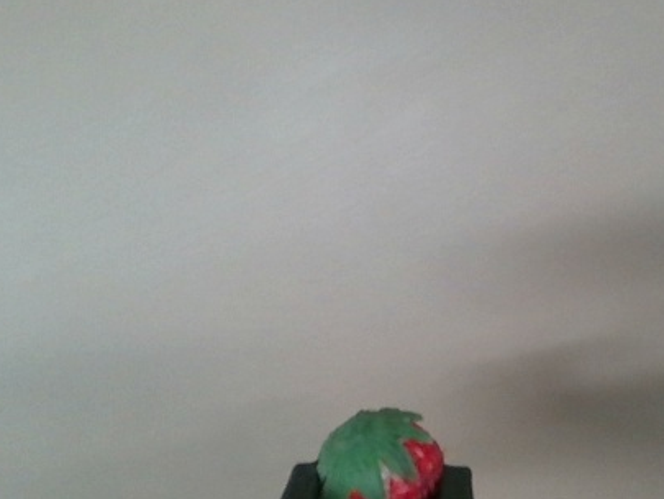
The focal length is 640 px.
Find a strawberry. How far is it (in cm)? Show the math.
Location: (381, 465)
Edges: (320, 475), (440, 475)
Apparent span = 440 - 320 = 120 px
True span ~ 2.8 cm
Depth = focal length * true span / apparent span = 640 * 2.8 / 120 = 14.9 cm
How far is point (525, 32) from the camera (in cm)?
23.0
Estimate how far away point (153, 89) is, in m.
0.26
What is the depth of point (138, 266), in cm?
27.6
